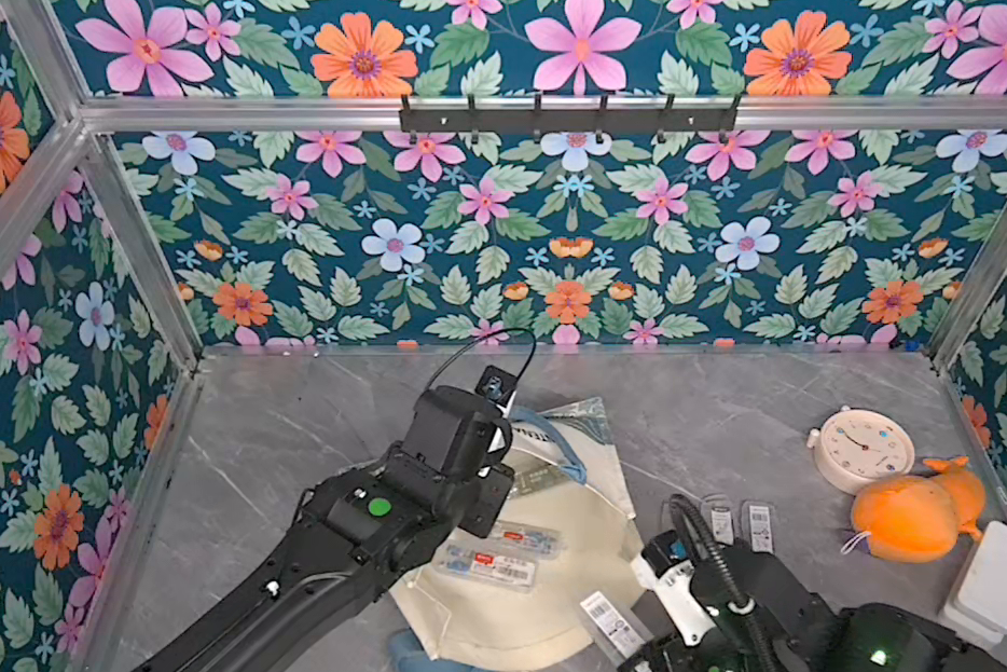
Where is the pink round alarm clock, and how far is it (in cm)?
(850, 449), 108.1 cm
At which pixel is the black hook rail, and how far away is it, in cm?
(535, 122), 93.5 cm
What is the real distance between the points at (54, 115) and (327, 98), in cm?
32.4
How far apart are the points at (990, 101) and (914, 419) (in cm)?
43.1
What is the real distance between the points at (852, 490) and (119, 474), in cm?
100.2
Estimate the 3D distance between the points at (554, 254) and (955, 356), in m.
0.66
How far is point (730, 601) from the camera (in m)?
0.55
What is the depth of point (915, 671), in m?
0.51
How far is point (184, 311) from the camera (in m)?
1.22
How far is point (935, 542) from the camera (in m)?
0.94
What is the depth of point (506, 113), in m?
0.93
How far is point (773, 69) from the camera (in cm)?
92.2
